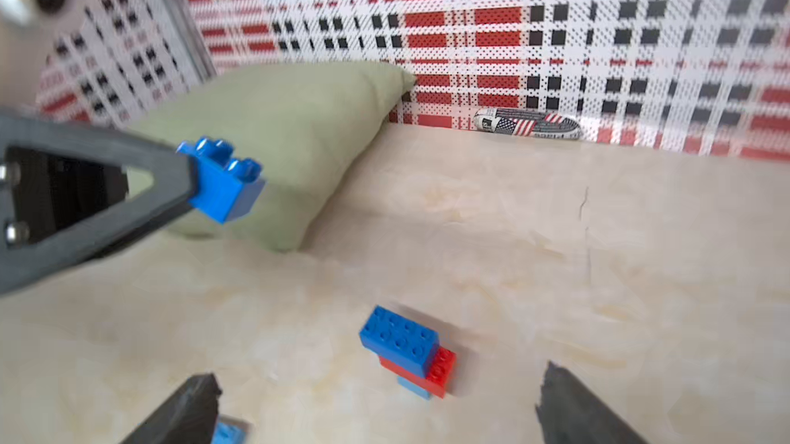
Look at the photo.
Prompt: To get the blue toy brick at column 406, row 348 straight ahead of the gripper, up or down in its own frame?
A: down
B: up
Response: A

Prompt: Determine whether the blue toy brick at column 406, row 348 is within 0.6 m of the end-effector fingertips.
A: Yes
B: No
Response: A

